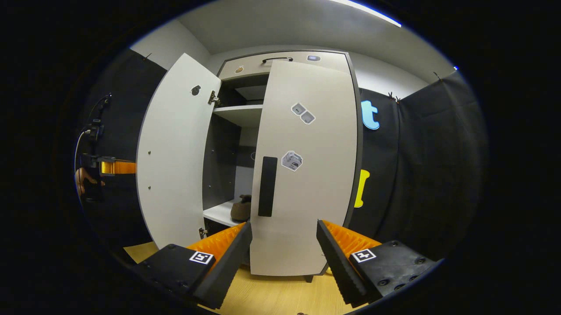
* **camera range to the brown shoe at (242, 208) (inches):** 17.4
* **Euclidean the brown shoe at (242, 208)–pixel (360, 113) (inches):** 19.9
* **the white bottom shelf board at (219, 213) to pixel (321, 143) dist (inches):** 18.7
